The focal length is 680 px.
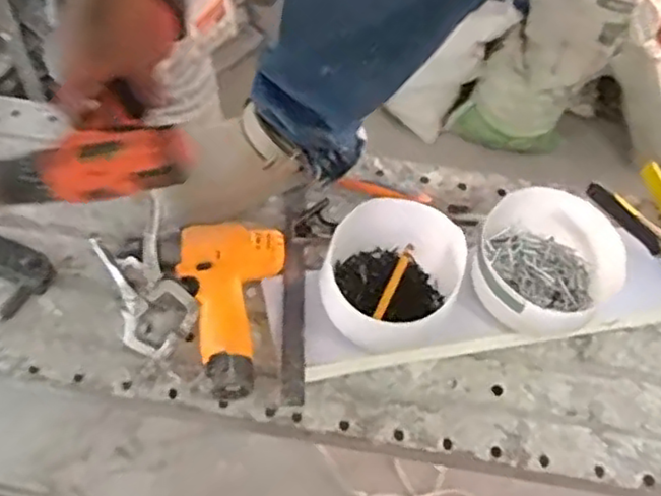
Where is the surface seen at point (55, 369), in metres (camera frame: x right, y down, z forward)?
(-0.299, 0.132, 0.730)

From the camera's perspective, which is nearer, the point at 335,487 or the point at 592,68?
the point at 335,487

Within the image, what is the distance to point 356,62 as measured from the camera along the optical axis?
2.304 feet

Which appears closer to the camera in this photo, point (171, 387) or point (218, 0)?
point (171, 387)

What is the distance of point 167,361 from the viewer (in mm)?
731

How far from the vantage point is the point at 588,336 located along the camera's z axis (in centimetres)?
79.3

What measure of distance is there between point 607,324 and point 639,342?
0.143ft

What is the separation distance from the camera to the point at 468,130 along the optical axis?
257.4 cm

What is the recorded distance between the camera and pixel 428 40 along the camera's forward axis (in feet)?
2.244

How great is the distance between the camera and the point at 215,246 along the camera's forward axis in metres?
0.771

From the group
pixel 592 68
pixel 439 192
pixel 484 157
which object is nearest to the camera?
pixel 439 192

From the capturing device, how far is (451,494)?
6.217 feet

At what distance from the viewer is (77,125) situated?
61.6 centimetres

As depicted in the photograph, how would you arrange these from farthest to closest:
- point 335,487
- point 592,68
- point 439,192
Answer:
1. point 592,68
2. point 335,487
3. point 439,192

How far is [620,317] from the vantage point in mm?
800

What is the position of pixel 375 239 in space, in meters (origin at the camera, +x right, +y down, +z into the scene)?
(0.052, -0.010, 0.796)

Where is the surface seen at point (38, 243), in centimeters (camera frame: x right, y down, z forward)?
(-34.1, -0.5, 78.2)

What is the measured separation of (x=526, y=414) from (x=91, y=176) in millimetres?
505

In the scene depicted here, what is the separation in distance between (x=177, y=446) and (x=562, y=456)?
143.9 cm

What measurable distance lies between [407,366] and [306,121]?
0.293 metres

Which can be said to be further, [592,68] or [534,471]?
[592,68]

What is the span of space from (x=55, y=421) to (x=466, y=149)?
1.690 metres

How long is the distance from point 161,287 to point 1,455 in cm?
145.9
